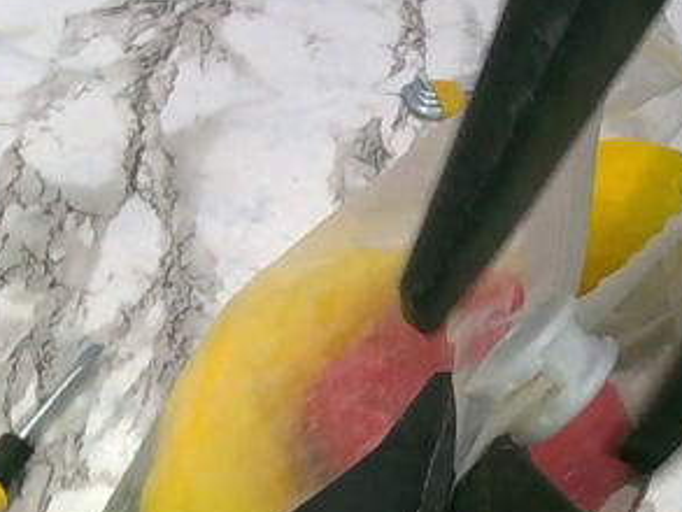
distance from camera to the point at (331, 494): 0.10 m.
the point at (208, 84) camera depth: 0.49 m.
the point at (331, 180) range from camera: 0.47 m.
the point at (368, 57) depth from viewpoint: 0.55 m.
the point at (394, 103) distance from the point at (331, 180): 0.08 m.
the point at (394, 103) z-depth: 0.52 m.
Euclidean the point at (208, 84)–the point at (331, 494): 0.42 m.
